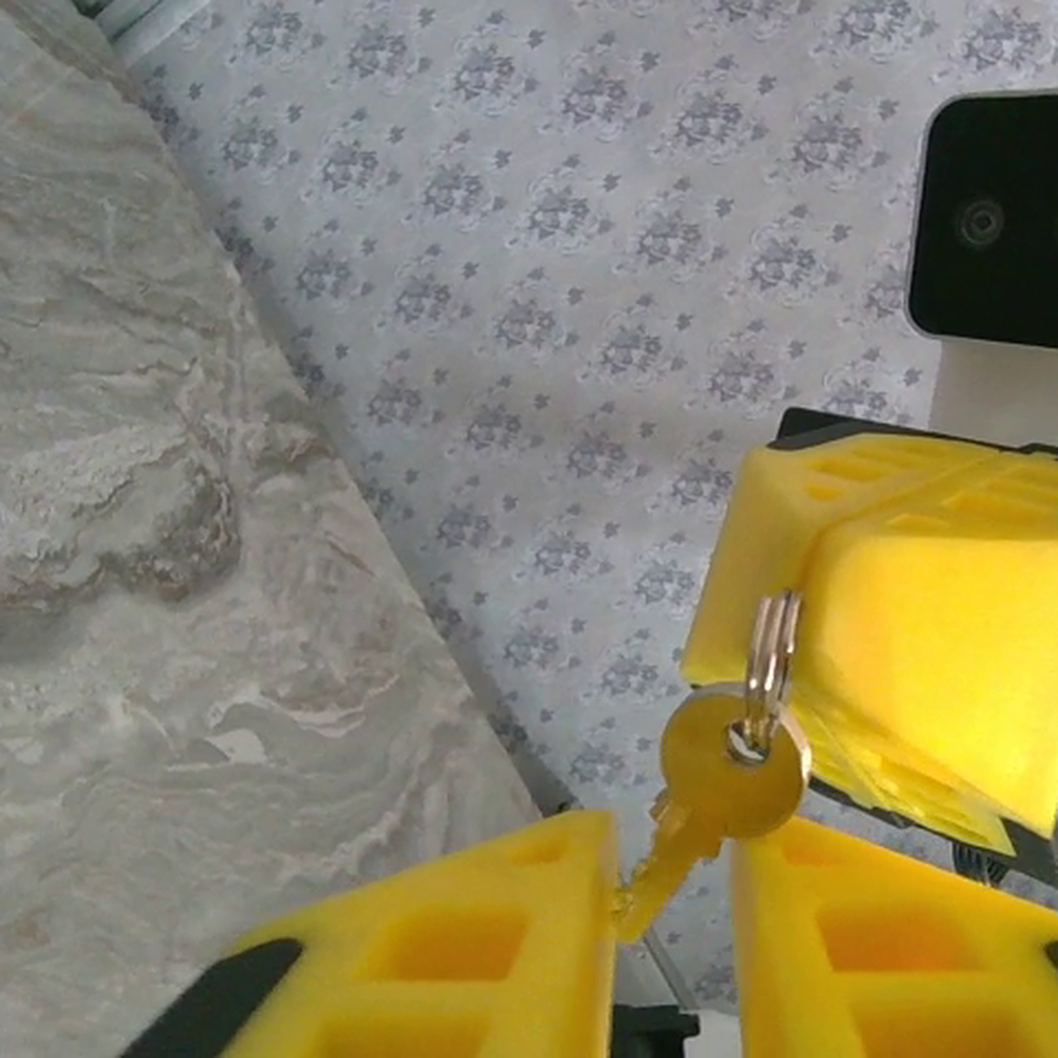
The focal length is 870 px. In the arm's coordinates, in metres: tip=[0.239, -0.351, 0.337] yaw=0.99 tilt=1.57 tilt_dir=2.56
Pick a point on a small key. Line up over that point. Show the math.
Small key: at (726, 792)
Where the gripper would land: (673, 855)
Offset right in the image ≈ -0.011 m (measured parallel to the ground, though from here the point appears right of the landing spot)
Offset up in the image ≈ -0.007 m (measured parallel to the ground, though from here the point appears above the landing spot)
Image right, in the arm's axes = (cos(yaw), sin(yaw)) = (cos(0.99), sin(0.99)) = (0.549, 0.836)
Image up, in the arm's axes = (-sin(yaw), cos(yaw)) = (-0.836, 0.549)
Move = offset right × image right + offset up × image up = -0.011 × (0.549, 0.836) + (-0.007) × (-0.836, 0.549) = (0.000, -0.013) m
Target = tip + move = (0.239, -0.351) + (0.000, -0.013) = (0.239, -0.364) m
Length of the move = √(0.000² + (-0.013)²) = 0.013 m
Lined up before the move (within 0.02 m)? 0.013 < 0.02, so yes
